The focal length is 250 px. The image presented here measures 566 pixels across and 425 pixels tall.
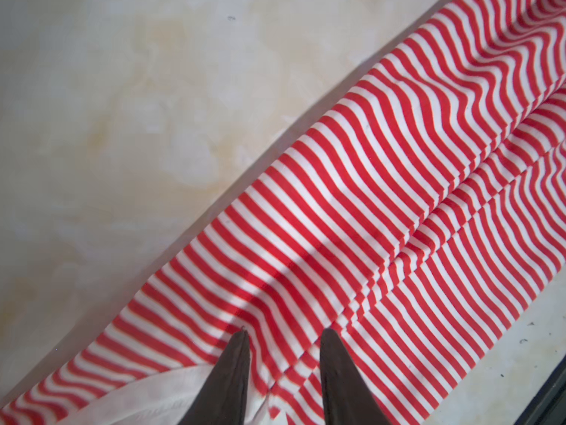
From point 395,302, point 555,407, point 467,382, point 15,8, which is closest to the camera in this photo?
point 15,8

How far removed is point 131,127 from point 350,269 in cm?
13.4

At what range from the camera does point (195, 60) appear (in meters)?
0.12

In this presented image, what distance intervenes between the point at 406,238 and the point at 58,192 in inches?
7.25

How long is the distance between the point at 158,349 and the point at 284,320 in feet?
0.22

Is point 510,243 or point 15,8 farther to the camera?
point 510,243

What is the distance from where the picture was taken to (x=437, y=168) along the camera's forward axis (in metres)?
0.15

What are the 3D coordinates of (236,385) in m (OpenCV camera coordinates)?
(-0.013, 0.046, 0.072)

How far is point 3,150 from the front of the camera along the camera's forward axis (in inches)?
4.38

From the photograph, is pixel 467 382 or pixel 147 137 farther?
pixel 467 382

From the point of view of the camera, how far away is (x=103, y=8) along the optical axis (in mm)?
111

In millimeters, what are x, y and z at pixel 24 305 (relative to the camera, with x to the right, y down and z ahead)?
(-127, 43, 122)

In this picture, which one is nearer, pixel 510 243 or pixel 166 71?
pixel 166 71

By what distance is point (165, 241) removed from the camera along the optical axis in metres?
0.13

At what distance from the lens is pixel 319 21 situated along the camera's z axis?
133 mm

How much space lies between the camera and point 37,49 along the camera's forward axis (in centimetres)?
10.8

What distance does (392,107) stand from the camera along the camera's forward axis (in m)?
0.14

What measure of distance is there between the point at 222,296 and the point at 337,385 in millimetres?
82

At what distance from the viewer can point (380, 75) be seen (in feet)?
0.45

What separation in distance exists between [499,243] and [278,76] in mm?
174

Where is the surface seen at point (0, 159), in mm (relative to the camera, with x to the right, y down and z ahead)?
(-128, -23, 111)

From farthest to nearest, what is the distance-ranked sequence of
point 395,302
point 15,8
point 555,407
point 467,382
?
1. point 555,407
2. point 467,382
3. point 395,302
4. point 15,8

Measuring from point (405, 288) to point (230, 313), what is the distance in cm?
10.9
